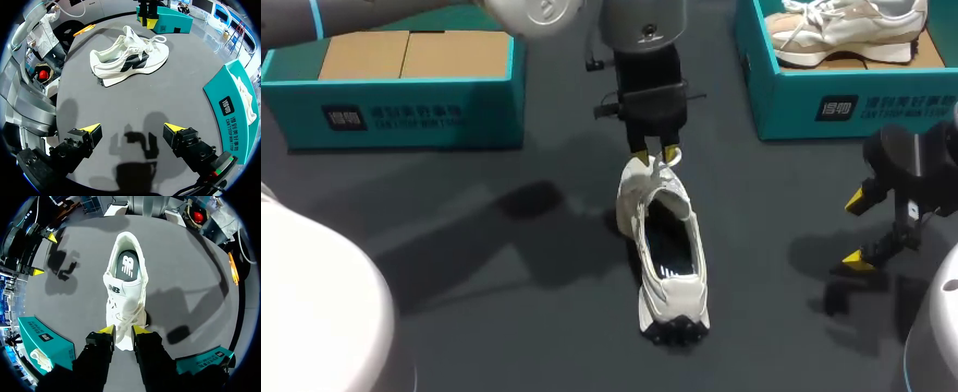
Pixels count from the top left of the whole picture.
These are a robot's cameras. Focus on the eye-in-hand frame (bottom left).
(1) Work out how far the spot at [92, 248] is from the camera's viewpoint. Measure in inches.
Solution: 11.2 inches
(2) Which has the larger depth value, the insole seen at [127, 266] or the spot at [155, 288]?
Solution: the spot at [155, 288]
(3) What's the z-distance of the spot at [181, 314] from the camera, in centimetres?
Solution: 23.8 centimetres
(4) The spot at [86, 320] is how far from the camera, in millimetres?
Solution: 256 millimetres
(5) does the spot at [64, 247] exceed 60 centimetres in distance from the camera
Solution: nope
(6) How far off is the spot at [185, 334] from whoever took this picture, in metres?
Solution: 0.228 metres
